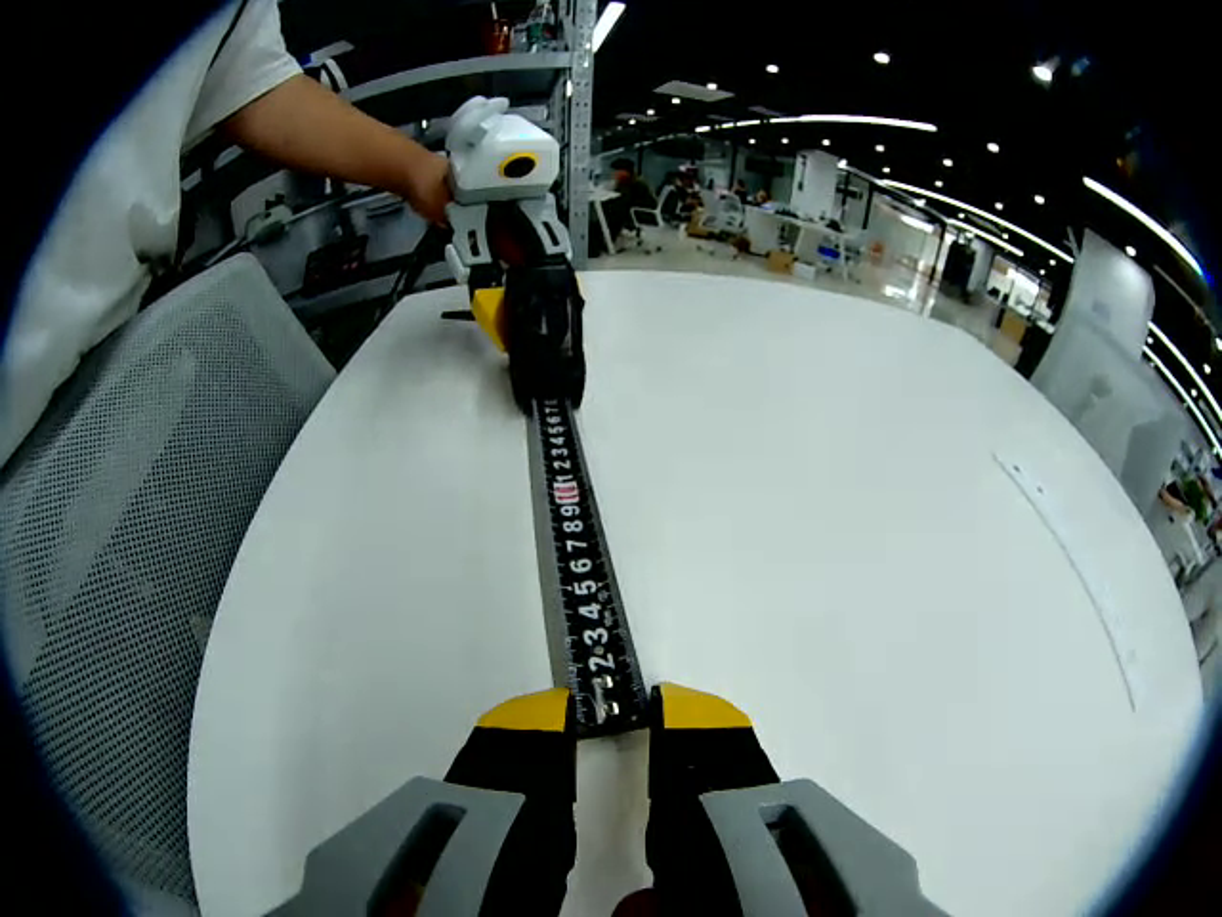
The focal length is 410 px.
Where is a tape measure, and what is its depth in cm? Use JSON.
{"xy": [596, 663], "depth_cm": 11.7}
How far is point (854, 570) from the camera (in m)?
0.160
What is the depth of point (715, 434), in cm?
24.4
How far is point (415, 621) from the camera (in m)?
0.138
